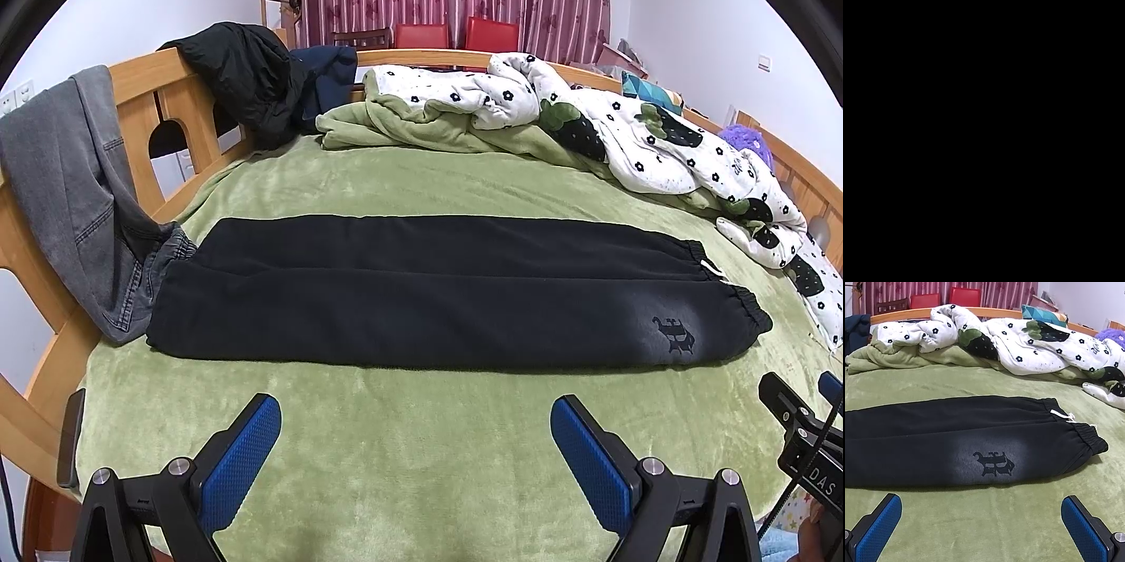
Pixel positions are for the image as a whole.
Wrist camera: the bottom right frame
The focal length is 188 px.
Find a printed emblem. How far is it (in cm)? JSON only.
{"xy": [993, 462], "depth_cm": 33.8}
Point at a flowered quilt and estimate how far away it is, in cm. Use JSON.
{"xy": [1039, 348], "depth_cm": 69.9}
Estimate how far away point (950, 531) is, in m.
0.258
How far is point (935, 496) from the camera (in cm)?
30.3
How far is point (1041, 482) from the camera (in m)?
0.340
